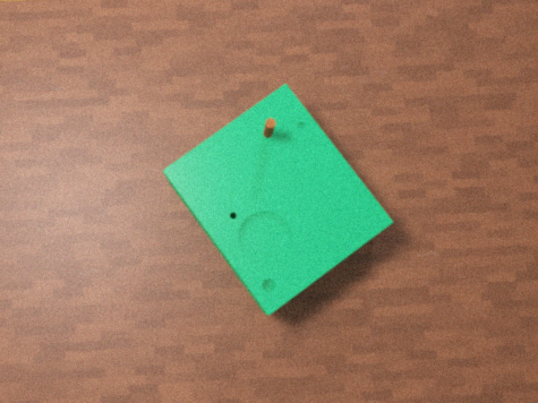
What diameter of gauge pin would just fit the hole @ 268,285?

roughly 0.5 inches

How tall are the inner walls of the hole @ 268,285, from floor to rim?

roughly 0.2 inches

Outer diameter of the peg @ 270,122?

roughly 0.4 inches

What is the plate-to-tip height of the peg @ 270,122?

roughly 1.5 inches

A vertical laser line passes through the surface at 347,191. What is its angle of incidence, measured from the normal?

roughly 0 deg

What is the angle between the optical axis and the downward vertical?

roughly 9 deg

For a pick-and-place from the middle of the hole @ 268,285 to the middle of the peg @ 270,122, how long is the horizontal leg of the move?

roughly 5.7 inches

